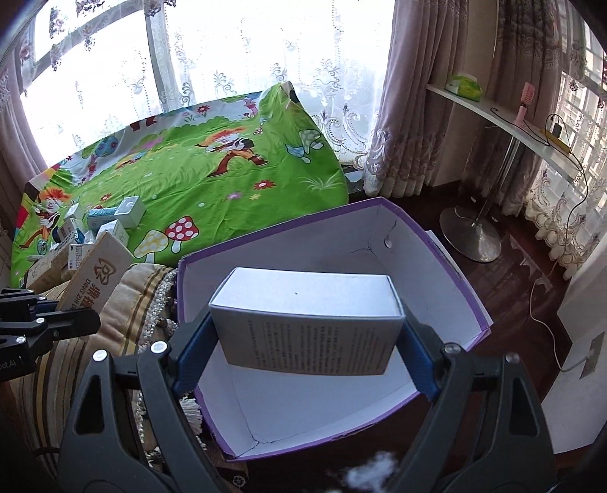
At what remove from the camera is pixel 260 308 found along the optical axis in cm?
9.0

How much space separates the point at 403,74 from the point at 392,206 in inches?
28.06

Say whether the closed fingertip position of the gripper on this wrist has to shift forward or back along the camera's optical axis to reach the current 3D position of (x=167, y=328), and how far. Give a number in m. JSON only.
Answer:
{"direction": "forward", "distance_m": 0.062}

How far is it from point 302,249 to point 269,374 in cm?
18.4

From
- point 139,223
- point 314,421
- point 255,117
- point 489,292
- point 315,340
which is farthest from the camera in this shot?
point 489,292

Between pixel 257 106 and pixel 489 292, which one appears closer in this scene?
pixel 257 106

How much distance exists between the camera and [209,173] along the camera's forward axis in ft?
1.332

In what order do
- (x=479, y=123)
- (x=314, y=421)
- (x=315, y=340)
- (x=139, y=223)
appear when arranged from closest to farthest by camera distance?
(x=315, y=340) → (x=314, y=421) → (x=139, y=223) → (x=479, y=123)

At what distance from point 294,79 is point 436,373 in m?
0.942

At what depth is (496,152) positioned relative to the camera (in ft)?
3.276

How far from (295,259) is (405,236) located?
167mm

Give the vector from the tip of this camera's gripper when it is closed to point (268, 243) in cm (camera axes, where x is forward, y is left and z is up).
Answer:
(17.5, 5.2, 2.6)

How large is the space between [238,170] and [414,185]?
0.979 metres

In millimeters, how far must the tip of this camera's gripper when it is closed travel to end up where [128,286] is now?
195

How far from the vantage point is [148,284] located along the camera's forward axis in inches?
8.17

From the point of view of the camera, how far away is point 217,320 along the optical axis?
94 mm

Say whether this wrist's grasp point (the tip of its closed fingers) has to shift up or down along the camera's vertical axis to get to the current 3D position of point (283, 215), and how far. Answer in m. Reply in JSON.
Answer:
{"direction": "up", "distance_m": 0.063}

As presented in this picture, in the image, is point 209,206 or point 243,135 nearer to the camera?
point 209,206

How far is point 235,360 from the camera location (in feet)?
0.335

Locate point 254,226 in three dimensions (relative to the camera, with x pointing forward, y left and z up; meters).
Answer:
(0.308, 0.071, 0.012)

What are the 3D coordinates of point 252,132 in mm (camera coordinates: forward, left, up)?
(544, 140, 262)

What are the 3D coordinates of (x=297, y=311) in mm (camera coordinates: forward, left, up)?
(88, 4, -30)

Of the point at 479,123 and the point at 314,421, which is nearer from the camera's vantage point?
the point at 314,421

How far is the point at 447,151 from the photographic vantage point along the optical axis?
3.502ft

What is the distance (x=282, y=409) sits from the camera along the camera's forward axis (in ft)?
0.772

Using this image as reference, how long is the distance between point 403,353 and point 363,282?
0.039 meters

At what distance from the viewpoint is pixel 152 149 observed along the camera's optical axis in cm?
54.0
